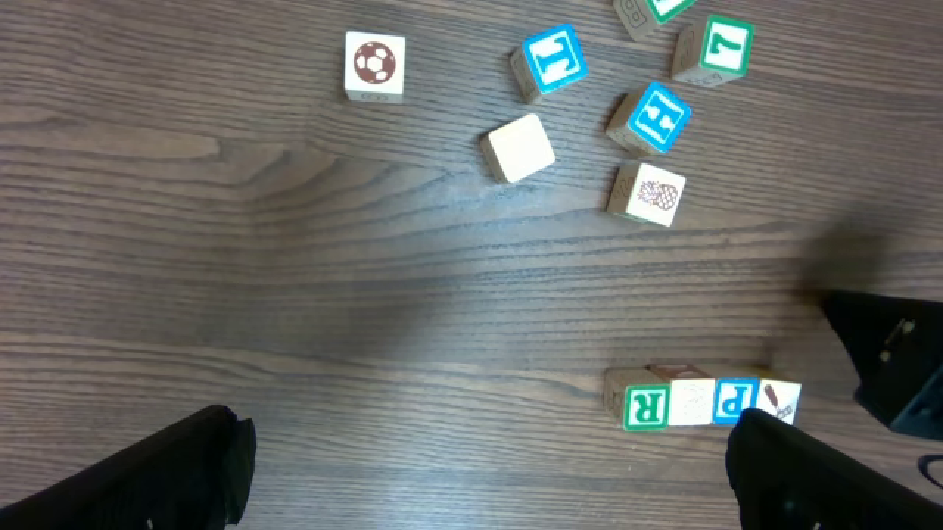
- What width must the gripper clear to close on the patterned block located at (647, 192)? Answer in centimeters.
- 3.8 centimeters wide.
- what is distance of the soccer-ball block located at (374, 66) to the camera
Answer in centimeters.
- Roughly 24.8 centimeters from the viewpoint.
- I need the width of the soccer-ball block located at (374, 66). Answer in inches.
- Something like 1.2 inches.
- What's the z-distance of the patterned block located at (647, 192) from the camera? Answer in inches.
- About 11.0 inches.
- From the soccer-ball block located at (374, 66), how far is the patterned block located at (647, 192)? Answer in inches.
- About 6.6 inches apart.
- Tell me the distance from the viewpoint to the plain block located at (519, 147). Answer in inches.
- About 10.4 inches from the camera.
